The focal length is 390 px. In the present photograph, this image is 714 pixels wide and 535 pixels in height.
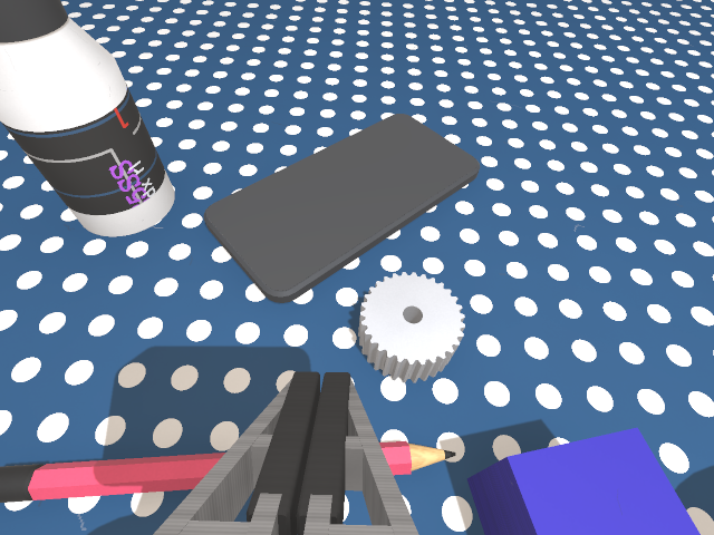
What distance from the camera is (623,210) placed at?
21.4 cm

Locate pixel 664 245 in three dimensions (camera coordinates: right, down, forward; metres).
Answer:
(0.158, -0.011, 0.200)

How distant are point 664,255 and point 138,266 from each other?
0.26m

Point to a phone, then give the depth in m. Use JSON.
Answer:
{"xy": [337, 204], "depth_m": 0.196}

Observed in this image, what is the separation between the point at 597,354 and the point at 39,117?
23.1 centimetres

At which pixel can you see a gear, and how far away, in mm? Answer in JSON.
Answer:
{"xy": [405, 338], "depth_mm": 143}

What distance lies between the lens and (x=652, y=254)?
7.71 inches

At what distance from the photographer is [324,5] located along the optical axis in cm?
35.7

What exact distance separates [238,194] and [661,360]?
0.671 ft

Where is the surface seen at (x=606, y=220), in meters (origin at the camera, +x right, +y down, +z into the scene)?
(0.134, -0.025, 0.209)

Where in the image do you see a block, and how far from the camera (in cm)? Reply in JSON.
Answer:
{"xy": [580, 490], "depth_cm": 9.7}

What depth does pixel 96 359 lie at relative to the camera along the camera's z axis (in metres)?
0.15

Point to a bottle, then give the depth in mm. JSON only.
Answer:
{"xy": [78, 120], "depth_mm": 143}

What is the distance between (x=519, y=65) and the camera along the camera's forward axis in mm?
306

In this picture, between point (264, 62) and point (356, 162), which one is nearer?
point (356, 162)

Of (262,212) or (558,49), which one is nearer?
(262,212)

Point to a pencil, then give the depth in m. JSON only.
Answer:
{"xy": [156, 474], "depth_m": 0.122}

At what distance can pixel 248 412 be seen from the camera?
143 mm

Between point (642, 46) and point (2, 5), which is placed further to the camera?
point (642, 46)

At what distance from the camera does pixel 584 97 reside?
0.923ft

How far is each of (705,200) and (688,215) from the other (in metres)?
0.02

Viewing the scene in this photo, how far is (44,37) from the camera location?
0.423 feet
